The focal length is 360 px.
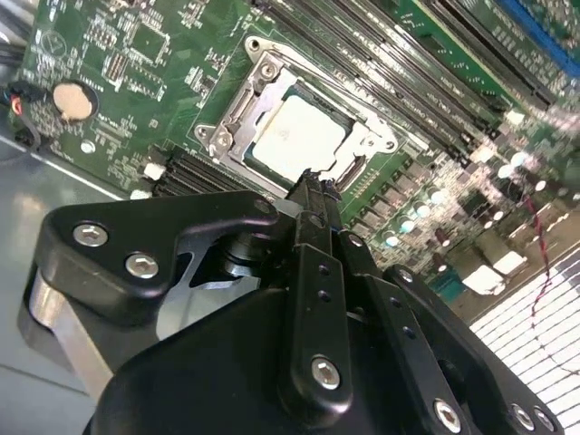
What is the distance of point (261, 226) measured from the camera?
0.10 m

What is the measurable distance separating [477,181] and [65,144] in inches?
9.90

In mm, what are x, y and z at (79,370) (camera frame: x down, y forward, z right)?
(29, 67, -39)

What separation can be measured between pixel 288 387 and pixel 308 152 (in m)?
0.16

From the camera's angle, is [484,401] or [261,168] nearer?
[484,401]

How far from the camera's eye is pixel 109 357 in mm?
62

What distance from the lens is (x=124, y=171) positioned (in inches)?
8.66

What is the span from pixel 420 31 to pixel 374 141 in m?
0.06

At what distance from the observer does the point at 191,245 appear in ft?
0.29

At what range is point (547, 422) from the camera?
0.08 m

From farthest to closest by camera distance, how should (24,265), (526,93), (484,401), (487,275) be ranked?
1. (487,275)
2. (526,93)
3. (24,265)
4. (484,401)

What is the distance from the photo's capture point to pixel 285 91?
0.617 ft

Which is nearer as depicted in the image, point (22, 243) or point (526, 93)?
point (22, 243)

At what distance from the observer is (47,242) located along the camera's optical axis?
66 millimetres

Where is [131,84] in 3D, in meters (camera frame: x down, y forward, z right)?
(-0.071, 0.193, -0.084)

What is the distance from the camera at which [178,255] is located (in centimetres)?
9.2

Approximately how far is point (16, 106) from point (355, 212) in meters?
0.20

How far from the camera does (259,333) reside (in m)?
0.07

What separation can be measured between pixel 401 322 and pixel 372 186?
0.15 m

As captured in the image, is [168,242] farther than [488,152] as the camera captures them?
No

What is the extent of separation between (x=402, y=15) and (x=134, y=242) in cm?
15.6

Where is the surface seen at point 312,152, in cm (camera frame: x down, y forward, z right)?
(-3.6, 20.6, 1.4)

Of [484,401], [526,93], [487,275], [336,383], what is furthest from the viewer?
[487,275]
